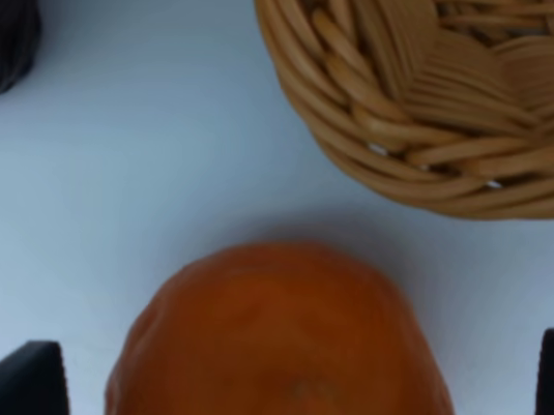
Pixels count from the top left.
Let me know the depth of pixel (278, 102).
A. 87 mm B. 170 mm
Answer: B
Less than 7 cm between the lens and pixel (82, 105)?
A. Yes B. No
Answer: B
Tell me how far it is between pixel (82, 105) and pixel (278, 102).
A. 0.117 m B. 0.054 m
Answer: B
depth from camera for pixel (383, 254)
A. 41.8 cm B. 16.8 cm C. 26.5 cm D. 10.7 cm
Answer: B
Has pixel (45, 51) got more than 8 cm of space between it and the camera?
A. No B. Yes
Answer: B
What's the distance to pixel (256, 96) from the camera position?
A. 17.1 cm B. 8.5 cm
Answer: A
